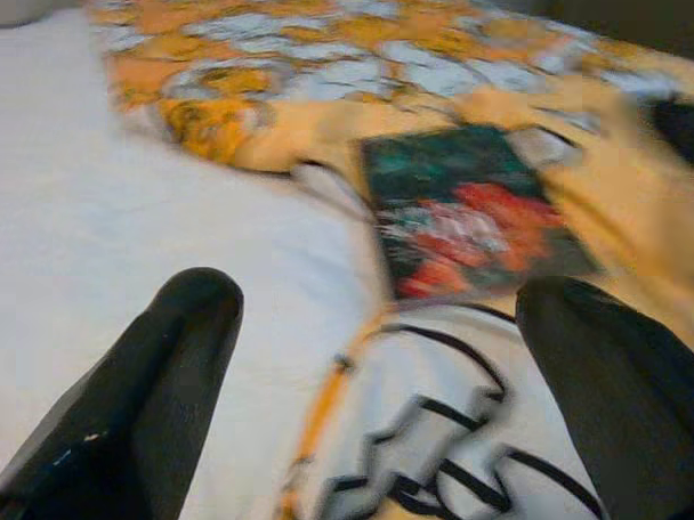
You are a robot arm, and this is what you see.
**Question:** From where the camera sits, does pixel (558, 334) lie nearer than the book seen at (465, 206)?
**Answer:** yes

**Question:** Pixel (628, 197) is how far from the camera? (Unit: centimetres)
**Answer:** 33.0 centimetres

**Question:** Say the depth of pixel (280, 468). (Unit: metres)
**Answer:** 0.234 metres

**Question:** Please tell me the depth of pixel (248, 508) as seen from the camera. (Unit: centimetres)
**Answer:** 22.2 centimetres

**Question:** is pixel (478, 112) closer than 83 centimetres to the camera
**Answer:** yes

